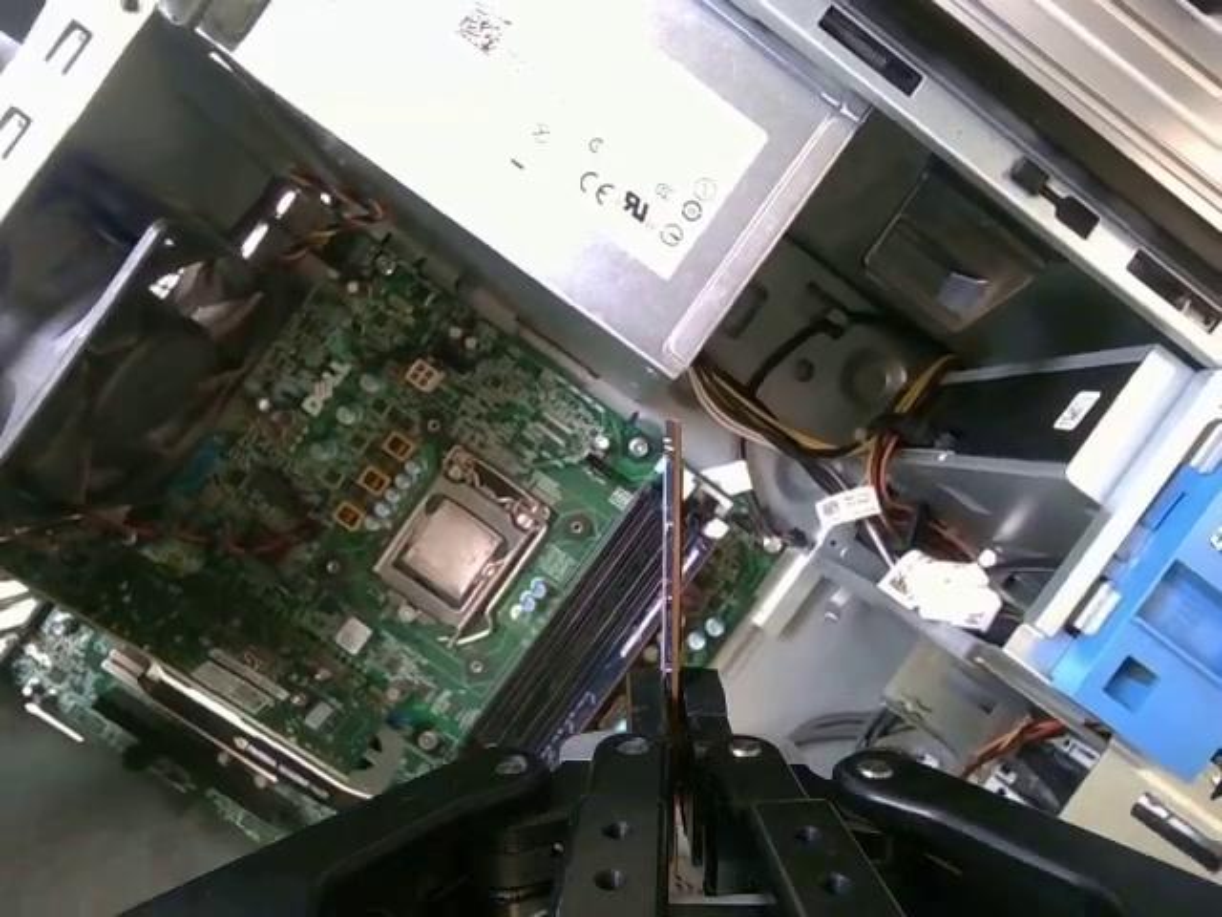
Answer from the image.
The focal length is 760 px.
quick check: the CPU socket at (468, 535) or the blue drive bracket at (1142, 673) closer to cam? The blue drive bracket
